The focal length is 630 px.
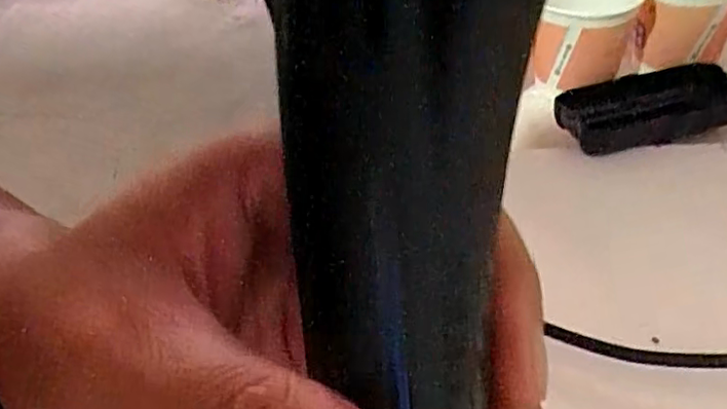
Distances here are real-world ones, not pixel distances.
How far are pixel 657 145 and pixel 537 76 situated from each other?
0.334ft

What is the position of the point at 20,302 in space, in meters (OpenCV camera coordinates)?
(-0.074, 0.021, 0.136)

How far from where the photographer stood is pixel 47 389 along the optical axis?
0.401 feet

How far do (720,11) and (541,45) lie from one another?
0.106 metres

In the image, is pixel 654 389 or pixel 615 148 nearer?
pixel 654 389

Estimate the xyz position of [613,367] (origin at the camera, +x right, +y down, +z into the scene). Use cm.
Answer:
(10.7, 6.9, 27.4)

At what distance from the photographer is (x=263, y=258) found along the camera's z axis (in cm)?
14.1

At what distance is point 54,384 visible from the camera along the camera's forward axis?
121 mm

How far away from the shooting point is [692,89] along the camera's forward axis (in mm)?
394

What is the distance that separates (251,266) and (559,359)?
7.08 inches

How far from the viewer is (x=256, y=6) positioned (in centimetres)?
199.8

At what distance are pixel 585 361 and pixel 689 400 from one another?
0.043 meters

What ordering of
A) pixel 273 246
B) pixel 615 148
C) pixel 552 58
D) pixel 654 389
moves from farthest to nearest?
1. pixel 552 58
2. pixel 615 148
3. pixel 654 389
4. pixel 273 246

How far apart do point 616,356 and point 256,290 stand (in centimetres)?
19.1

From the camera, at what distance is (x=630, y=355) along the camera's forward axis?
0.273 metres

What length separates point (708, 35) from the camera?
40.6cm

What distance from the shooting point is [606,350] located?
276mm

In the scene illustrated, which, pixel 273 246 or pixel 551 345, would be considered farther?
pixel 551 345

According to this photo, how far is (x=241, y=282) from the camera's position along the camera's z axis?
144 millimetres

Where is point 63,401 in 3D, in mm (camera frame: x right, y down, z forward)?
(-57, 37, 120)

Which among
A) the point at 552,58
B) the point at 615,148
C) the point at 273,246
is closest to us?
the point at 273,246

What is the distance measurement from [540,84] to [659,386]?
238 mm
